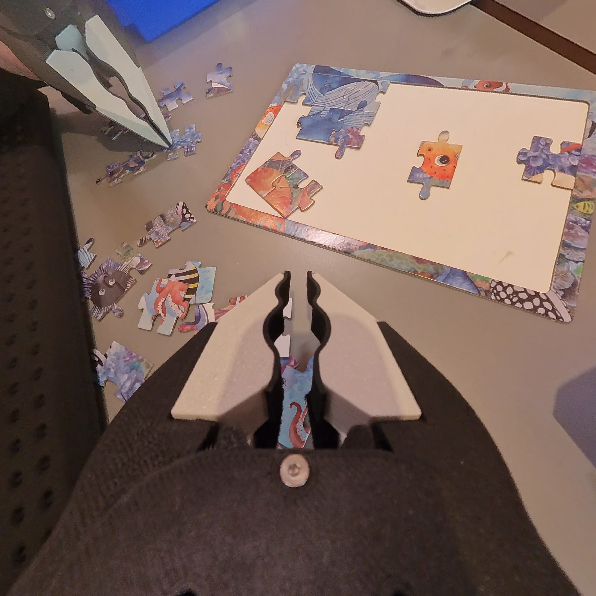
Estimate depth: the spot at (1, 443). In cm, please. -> Around 18.1 cm.
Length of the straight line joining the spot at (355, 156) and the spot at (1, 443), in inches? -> That's roughly 14.3 in.
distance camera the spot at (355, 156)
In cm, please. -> Roughly 23.8 cm from the viewpoint.
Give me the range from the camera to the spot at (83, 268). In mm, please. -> That's 250 mm.
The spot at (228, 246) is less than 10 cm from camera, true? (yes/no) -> No.
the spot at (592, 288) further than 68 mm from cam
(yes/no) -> Yes.
